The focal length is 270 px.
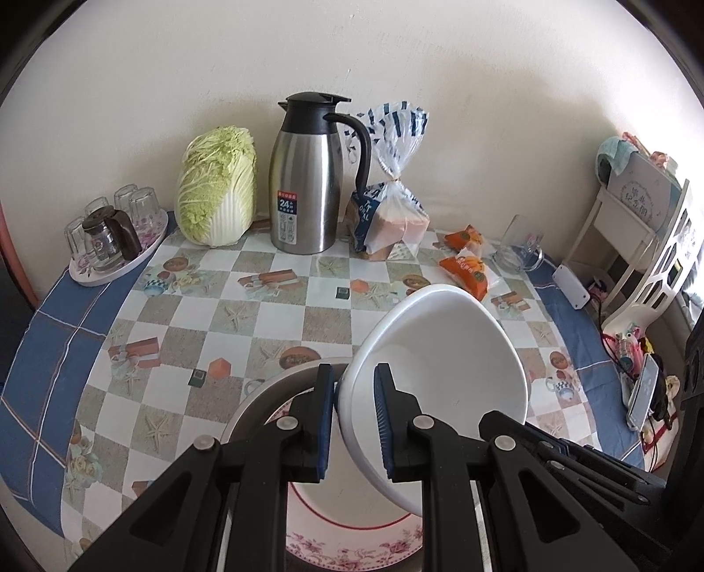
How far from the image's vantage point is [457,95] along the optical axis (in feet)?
1.236

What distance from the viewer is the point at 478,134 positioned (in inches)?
17.08

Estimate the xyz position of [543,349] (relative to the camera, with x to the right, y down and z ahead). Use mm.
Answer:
(345, 85, 388)

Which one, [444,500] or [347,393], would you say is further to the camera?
[347,393]

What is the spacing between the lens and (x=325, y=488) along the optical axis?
0.663 ft

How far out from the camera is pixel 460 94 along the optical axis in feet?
1.228

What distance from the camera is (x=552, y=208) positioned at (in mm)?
541

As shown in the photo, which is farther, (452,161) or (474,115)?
(452,161)

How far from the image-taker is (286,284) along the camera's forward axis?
0.412m

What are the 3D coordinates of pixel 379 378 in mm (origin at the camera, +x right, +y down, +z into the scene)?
(12, 31, 107)

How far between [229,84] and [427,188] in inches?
18.50

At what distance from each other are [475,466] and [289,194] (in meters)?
0.415

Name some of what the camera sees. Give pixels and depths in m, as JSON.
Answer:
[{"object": "table", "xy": [282, 317], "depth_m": 0.368}]

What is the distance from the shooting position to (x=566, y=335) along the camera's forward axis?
1.376 feet

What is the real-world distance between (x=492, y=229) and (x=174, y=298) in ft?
2.313

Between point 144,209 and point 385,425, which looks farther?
point 144,209

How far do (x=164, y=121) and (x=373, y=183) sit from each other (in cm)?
47.0

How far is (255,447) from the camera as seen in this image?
0.218ft
